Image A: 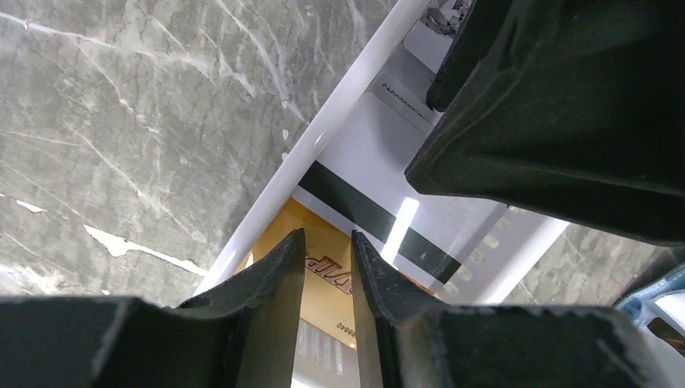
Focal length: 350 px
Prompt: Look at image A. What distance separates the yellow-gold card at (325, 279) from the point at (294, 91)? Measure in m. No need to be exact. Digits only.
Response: 0.09

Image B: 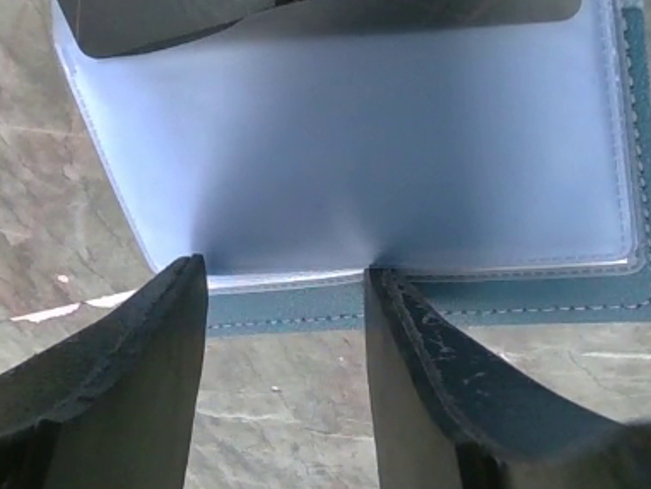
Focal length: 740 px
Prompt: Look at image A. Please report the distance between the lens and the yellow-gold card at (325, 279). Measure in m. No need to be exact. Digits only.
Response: 0.17

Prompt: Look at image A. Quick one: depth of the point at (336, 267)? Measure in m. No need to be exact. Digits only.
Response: 0.17

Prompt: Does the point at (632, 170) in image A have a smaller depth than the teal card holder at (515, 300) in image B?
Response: yes

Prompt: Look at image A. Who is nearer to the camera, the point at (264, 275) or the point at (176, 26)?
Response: point at (264, 275)

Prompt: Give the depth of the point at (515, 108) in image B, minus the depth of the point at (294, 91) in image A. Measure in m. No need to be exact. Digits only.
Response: -0.04

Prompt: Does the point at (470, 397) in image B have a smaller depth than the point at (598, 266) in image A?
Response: yes

